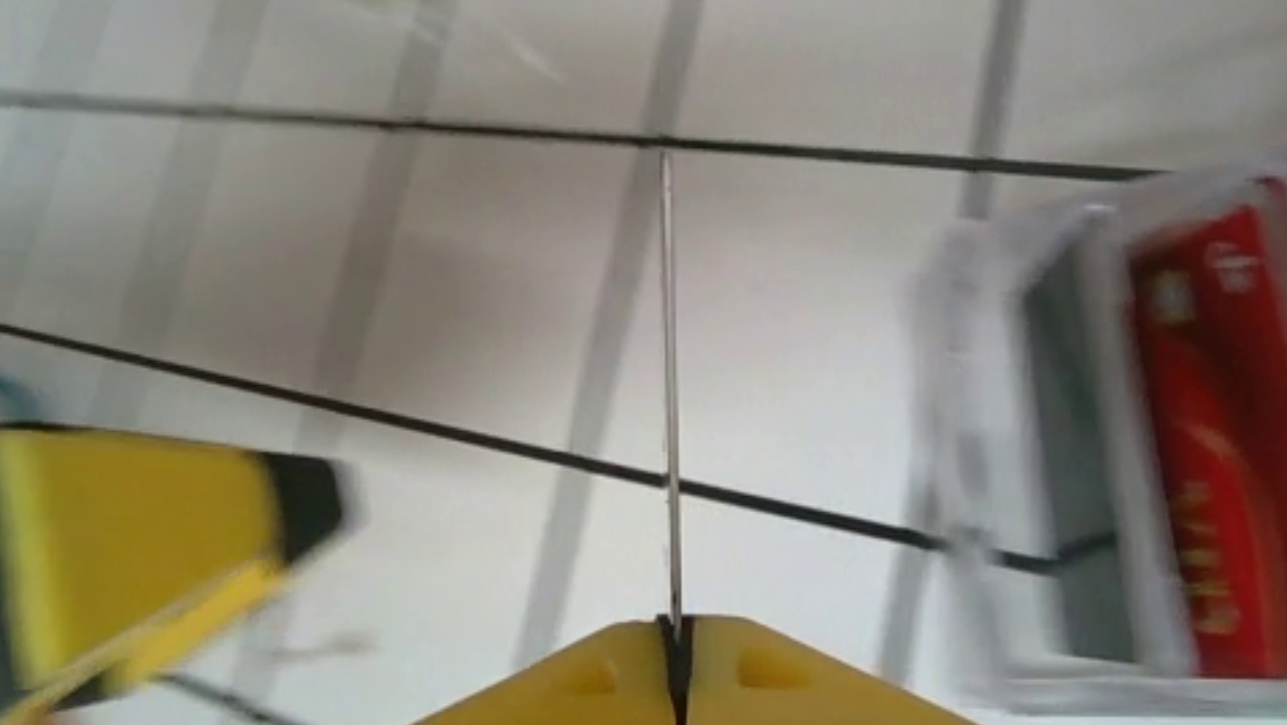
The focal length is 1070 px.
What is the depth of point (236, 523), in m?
0.166
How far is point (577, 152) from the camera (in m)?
0.340
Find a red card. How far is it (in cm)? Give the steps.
Pixel: (1209, 285)
Endpoints: (1205, 220), (1279, 671)
Size in pixels = sqrt((1279 - 1205)^2 + (671 - 220)^2) = 457 px
Actual size: about 8.5 cm
Distance = focal length * actual size / size in pixels = 1070 * 8.5 / 457 = 19.9 cm
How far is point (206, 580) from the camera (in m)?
0.160
